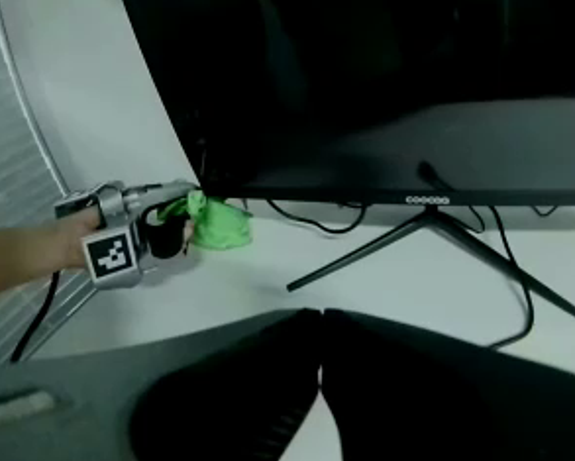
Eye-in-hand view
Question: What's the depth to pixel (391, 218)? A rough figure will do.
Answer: 0.42 m

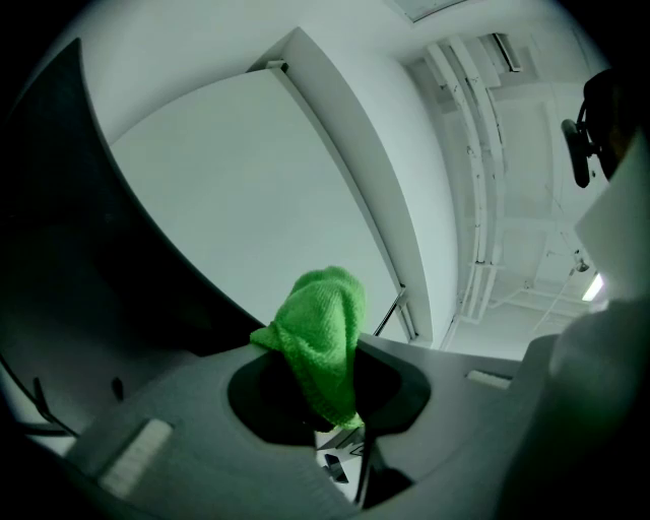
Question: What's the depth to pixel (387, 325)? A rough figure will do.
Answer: 0.98 m

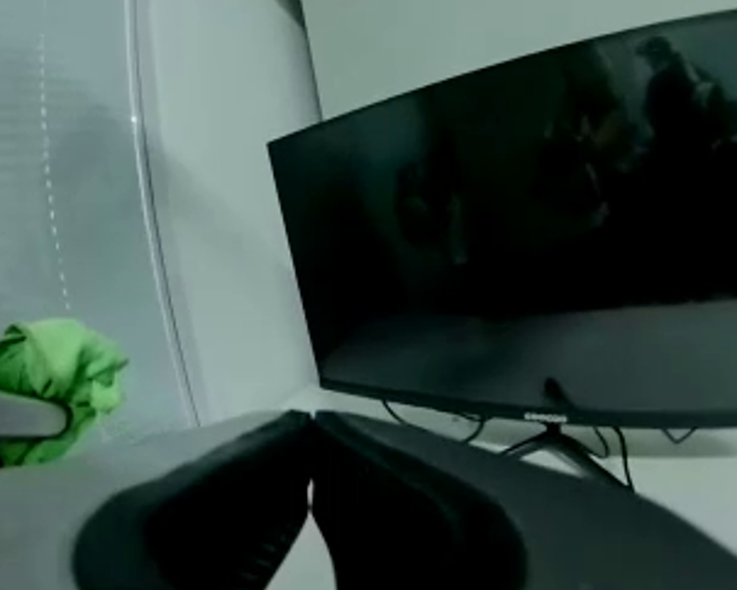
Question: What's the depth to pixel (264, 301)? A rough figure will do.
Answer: 0.73 m

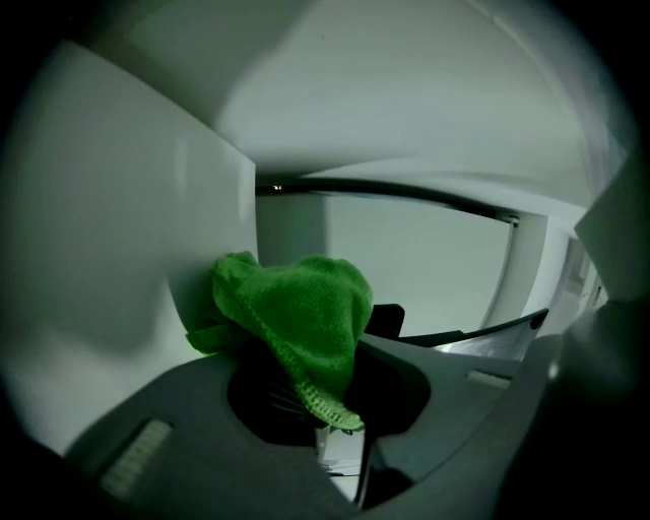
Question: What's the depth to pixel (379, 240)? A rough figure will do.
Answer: 0.40 m

